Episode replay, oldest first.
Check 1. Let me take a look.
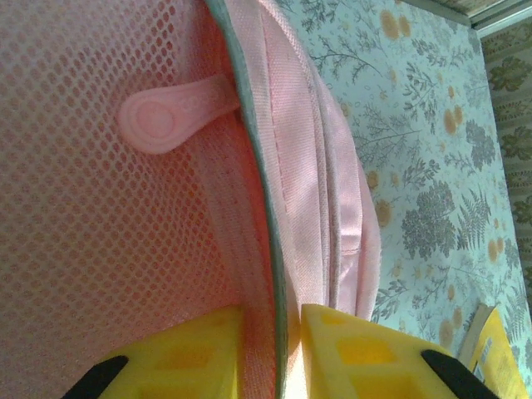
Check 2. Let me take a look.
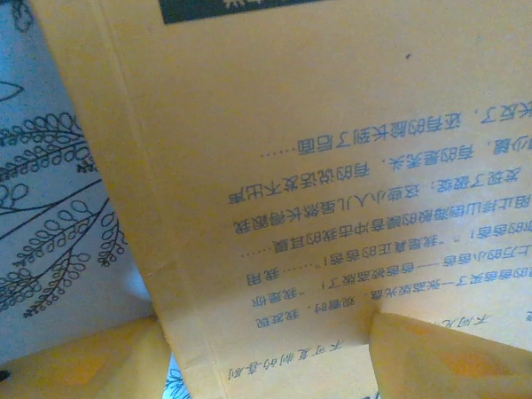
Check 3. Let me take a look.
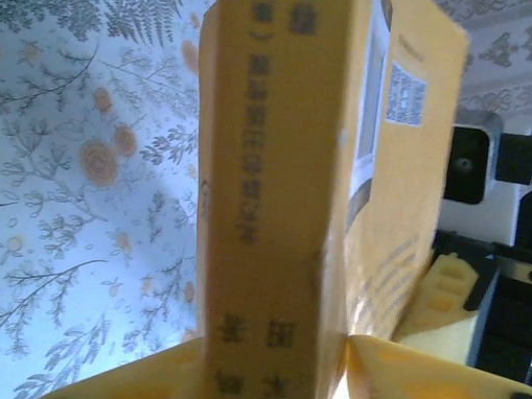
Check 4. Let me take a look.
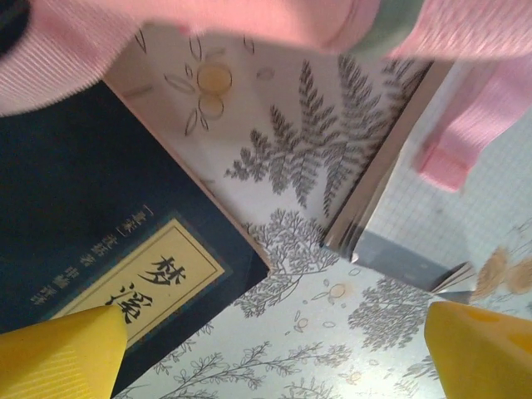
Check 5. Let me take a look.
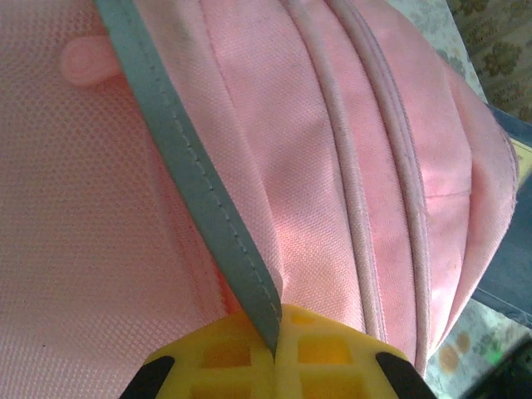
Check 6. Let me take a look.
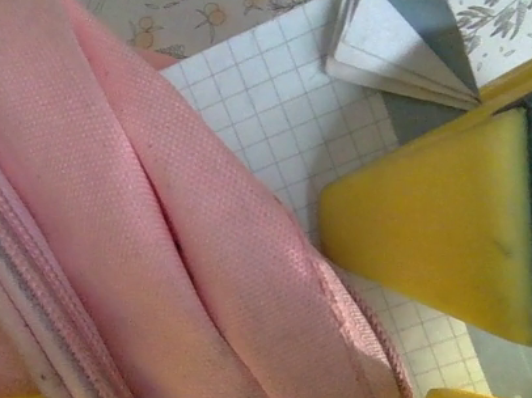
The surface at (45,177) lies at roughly 3.2in from the camera.
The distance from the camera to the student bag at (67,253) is 3.2in.
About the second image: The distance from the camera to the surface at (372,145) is 2.7in.
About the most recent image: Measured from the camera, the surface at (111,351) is 3.3in away.
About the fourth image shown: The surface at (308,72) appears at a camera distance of 5.0in.
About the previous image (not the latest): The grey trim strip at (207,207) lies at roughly 2.8in from the camera.
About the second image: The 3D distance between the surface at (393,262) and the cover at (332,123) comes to 1.5in.
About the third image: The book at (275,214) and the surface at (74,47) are 13.2in apart.
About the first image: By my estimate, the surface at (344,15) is 13.8in from the camera.
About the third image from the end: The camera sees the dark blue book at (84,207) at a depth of 4.5in.
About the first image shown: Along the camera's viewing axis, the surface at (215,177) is 3.9in out.
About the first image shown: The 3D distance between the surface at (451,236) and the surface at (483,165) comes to 7.5in.
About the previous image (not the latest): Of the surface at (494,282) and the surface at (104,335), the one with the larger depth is the surface at (494,282).
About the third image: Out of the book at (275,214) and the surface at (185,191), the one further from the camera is the surface at (185,191).
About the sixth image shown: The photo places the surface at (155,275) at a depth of 3.2in.
